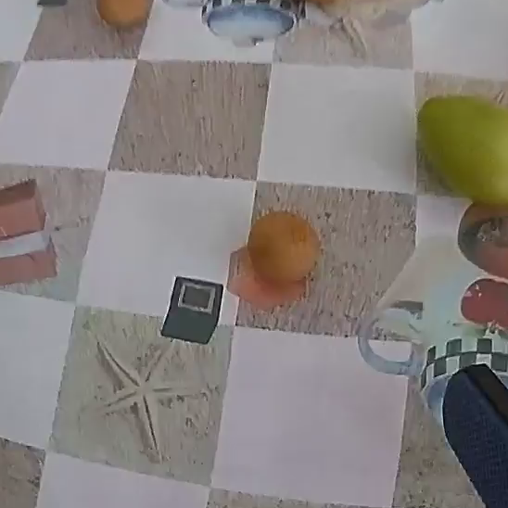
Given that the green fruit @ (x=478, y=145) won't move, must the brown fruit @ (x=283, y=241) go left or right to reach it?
right

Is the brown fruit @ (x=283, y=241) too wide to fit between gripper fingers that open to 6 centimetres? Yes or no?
no

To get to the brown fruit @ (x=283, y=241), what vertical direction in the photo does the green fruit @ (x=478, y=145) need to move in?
down

